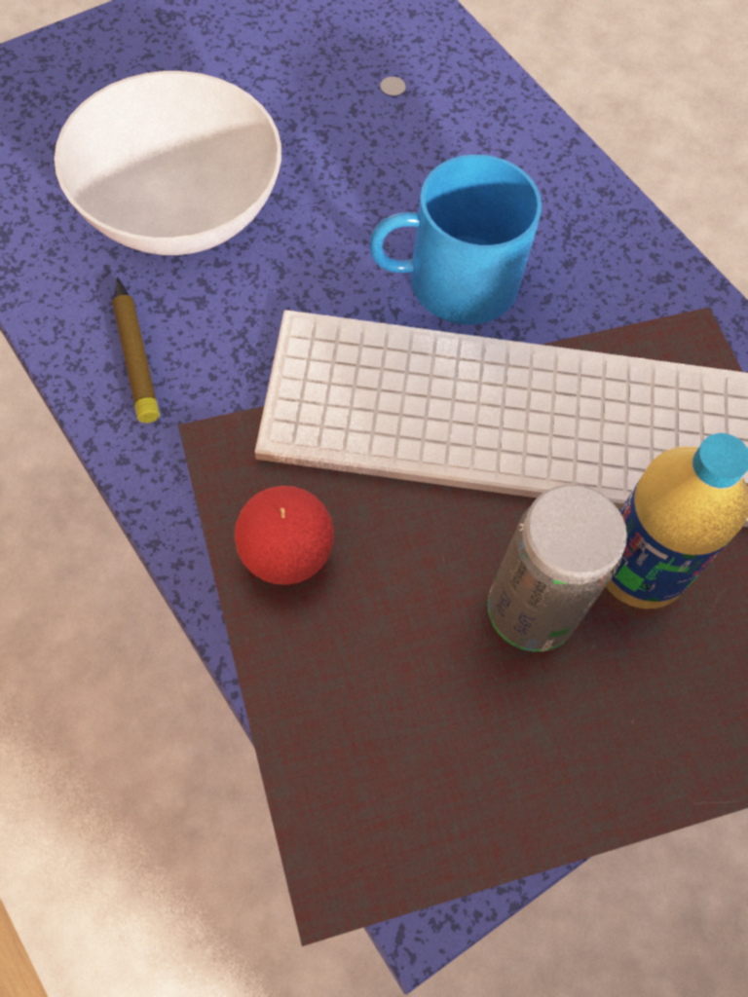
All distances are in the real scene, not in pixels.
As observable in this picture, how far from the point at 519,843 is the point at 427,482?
10.32 inches

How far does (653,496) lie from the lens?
2.072 feet

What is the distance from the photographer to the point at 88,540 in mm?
1392

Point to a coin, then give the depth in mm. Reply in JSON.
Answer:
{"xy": [392, 87], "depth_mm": 939}

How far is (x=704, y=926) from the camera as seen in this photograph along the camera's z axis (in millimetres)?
1217

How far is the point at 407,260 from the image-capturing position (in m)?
0.823

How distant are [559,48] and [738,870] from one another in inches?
55.21

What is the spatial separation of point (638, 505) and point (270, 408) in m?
0.284

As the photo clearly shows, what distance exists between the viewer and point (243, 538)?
68.7 centimetres

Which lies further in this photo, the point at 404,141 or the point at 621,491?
the point at 404,141

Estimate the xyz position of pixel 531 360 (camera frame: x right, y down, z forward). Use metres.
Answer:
(0.123, -0.108, 0.802)

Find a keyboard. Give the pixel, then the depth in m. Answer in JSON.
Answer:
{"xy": [483, 408], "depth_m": 0.778}

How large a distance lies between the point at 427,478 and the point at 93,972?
30.45 inches

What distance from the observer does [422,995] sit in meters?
1.170

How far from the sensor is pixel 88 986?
115.8 centimetres

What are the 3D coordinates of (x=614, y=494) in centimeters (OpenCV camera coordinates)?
(17.7, -0.3, 75.5)

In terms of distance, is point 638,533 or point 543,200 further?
point 543,200

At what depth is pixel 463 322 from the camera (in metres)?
0.829

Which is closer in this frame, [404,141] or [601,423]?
[601,423]
